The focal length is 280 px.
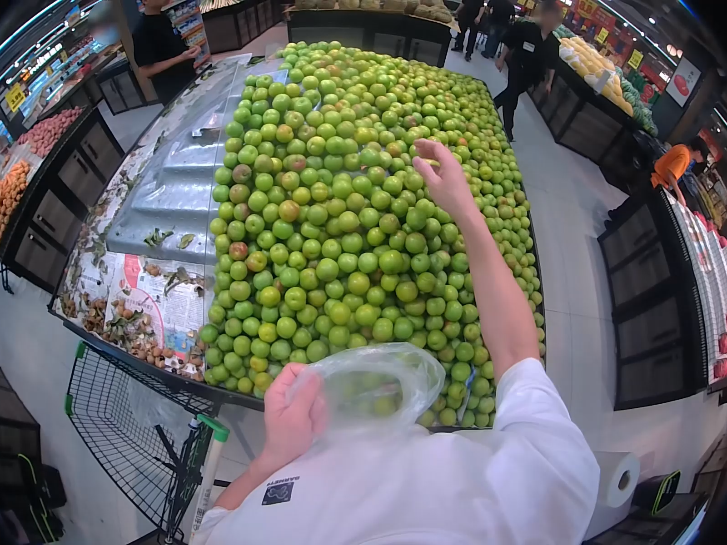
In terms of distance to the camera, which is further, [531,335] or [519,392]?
[531,335]

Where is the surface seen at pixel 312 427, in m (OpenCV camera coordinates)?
(-0.059, 0.184, 0.291)

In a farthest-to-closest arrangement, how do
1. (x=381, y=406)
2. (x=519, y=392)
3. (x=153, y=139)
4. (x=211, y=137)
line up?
(x=153, y=139) → (x=211, y=137) → (x=381, y=406) → (x=519, y=392)

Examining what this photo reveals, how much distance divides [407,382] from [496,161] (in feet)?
2.440

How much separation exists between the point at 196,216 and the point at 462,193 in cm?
57.9

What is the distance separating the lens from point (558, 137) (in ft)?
8.825

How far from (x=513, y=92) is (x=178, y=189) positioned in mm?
2819

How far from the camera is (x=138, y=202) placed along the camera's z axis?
56.3 centimetres

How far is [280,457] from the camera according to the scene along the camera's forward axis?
0.267 metres

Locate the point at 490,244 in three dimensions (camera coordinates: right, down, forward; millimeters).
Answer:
(183, -41, 370)

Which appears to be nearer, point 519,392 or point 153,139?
point 519,392

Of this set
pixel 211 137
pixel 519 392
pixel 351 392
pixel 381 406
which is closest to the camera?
pixel 519 392

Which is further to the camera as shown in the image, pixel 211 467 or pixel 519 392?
pixel 211 467

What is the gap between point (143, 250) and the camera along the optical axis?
22.48 inches

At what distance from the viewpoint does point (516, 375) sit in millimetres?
292

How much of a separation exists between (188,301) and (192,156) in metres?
0.365

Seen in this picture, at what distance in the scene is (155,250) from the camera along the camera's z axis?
1.868ft

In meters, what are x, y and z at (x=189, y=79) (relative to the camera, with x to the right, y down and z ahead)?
(-1.129, -1.290, 1.234)

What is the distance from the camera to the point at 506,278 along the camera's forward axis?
1.197 ft

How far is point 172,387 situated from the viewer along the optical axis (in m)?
0.852

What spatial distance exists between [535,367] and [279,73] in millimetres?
767

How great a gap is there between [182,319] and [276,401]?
42.4 centimetres

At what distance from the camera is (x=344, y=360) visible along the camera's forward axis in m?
0.298
